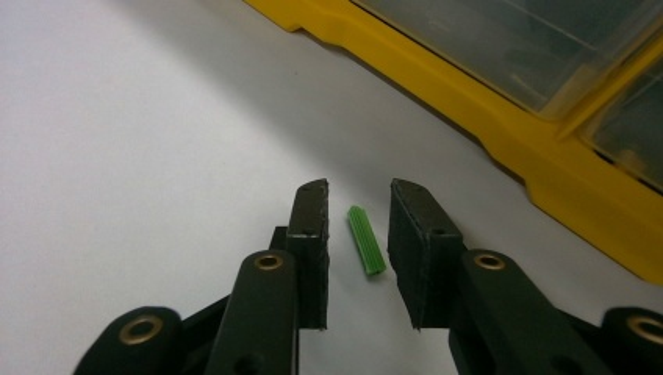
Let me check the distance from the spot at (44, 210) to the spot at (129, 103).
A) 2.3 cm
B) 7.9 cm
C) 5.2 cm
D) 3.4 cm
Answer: C
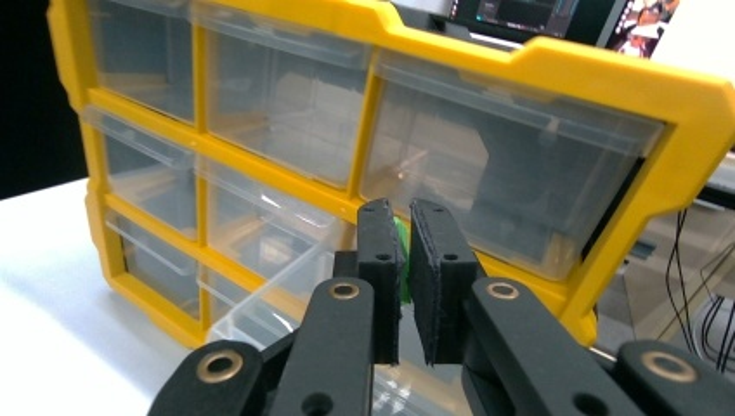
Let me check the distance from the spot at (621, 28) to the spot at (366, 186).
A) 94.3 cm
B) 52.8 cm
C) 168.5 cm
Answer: C
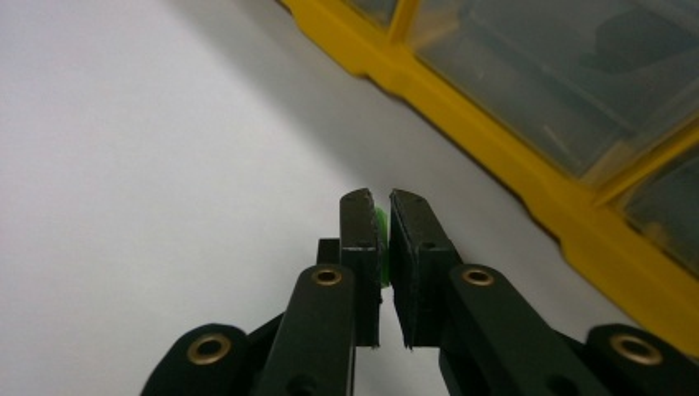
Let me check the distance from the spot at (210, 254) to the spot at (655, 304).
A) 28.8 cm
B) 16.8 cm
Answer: B
